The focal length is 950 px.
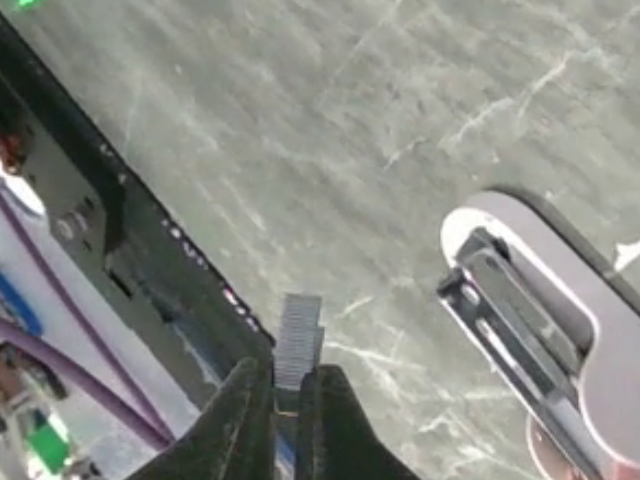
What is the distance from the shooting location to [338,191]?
24.9 cm

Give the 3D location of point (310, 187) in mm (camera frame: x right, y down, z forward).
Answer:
(-3, -14, 259)

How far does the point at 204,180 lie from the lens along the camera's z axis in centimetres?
31.0

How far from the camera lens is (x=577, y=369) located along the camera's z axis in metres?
0.191

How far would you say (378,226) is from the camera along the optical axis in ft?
0.803

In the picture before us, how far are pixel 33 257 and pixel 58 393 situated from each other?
22.1 cm

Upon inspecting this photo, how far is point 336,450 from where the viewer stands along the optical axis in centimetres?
10.1

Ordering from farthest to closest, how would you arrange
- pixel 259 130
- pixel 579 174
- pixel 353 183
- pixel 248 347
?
pixel 248 347 → pixel 259 130 → pixel 353 183 → pixel 579 174

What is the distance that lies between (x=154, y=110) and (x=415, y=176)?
4.82 inches

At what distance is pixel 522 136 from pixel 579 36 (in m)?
0.028

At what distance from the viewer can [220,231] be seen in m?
0.325

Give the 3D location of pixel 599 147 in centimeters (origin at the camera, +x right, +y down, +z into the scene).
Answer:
(5.0, -1.7, 17.1)

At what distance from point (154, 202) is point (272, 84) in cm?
12.3

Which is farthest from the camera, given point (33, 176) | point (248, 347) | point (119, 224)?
point (33, 176)

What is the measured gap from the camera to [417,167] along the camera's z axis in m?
0.217

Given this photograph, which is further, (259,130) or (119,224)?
(119,224)

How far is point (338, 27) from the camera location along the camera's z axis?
0.691ft

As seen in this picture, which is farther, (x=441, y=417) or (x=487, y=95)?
(x=441, y=417)

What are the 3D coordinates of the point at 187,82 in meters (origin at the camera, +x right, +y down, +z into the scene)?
(-0.039, -0.046, 0.281)

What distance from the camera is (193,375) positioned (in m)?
0.414

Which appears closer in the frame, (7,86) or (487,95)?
(487,95)

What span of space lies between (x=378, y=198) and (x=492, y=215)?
47mm

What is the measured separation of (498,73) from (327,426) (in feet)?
0.310
